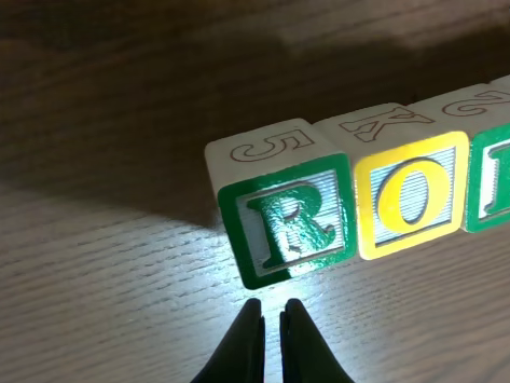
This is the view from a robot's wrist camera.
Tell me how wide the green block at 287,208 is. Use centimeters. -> 3.1
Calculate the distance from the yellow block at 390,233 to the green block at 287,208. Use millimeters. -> 31
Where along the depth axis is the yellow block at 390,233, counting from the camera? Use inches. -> 3.6
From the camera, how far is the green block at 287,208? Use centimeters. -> 8.0
